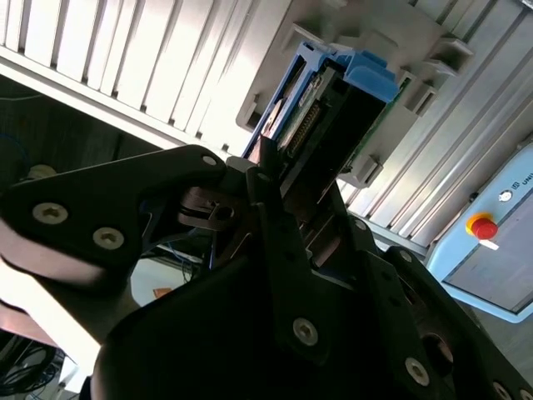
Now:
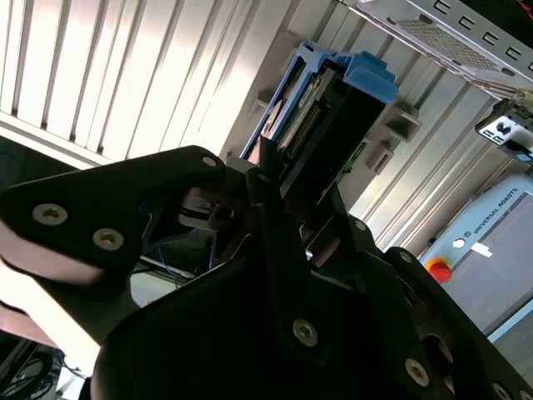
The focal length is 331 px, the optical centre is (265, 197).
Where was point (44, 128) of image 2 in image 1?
[54, 68]
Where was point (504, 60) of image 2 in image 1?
out of view
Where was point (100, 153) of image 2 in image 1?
[114, 97]
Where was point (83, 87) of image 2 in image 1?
[98, 18]
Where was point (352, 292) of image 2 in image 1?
on the gripper
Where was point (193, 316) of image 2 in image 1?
on the gripper
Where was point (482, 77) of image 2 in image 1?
out of view
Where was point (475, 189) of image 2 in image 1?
[523, 138]
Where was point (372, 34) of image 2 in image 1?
out of view
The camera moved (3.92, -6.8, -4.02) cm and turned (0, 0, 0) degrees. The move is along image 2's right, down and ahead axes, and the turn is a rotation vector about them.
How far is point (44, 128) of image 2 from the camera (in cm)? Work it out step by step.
In image 1: (54, 68)
Lens distortion: small
Without the rotation = (54, 68) rotated by (0, 0, 0) degrees = (54, 68)
Parallax in y = 68 - 128 = -60 px
Pixels from centre = 68 - 197 = -129 px
Depth = (focal length * move down - pixels from centre * move ahead) / parallax = (331 * (-6.8) - (-129) * (-4.02)) / (-60) = (-2250.8 - 518.58) / (-60) = -2769.38 / (-60) = 46.2 cm
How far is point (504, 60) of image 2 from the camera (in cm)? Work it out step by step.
In image 1: out of view, so can't triangulate
Estimated depth ~ 23.9 cm
